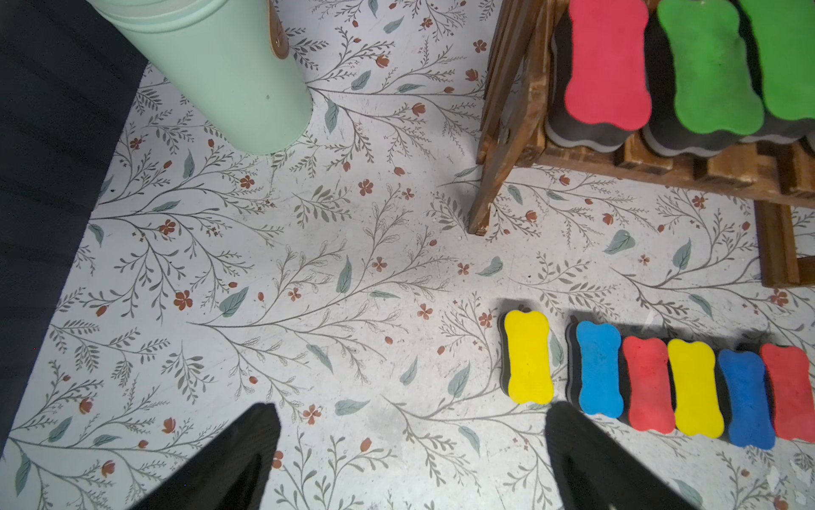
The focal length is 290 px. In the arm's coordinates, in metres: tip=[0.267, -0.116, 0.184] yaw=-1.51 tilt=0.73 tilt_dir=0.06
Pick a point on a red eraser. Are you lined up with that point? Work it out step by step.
Red eraser: at (607, 92)
Spot straight below the gripper: (408, 364)
Error right in the picture ≈ 0.088 m
Error up in the picture ≈ 0.120 m
Picture right, in the arm's axes = (cos(yaw), sin(yaw)) = (cos(-1.51), sin(-1.51)) = (0.061, -0.998)
Picture up, in the arm's axes = (-sin(yaw), cos(yaw)) = (0.998, 0.061)
Move = error right × picture right + error up × picture up = 0.088 × (0.061, -0.998) + 0.120 × (0.998, 0.061) = (0.125, -0.081) m
Target = tip + move = (0.267, -0.116) + (0.125, -0.081) = (0.392, -0.197) m
Length of the move = √(0.125² + (-0.081)²) = 0.149 m
Lined up (within 0.02 m)? 0.149 ≥ 0.02, so no
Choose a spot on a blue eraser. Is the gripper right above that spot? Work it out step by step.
Blue eraser: at (598, 337)
Spot straight below the gripper: (408, 364)
Error right in the picture ≈ 0.165 m
Error up in the picture ≈ 0.022 m
Picture right, in the arm's axes = (cos(yaw), sin(yaw)) = (cos(-1.51), sin(-1.51)) = (0.061, -0.998)
Picture up, in the arm's axes = (-sin(yaw), cos(yaw)) = (0.998, 0.061)
Move = error right × picture right + error up × picture up = 0.165 × (0.061, -0.998) + 0.022 × (0.998, 0.061) = (0.032, -0.163) m
Target = tip + move = (0.267, -0.116) + (0.032, -0.163) = (0.299, -0.279) m
Length of the move = √(0.032² + (-0.163)²) = 0.166 m
Lined up (within 0.02 m)? 0.166 ≥ 0.02, so no
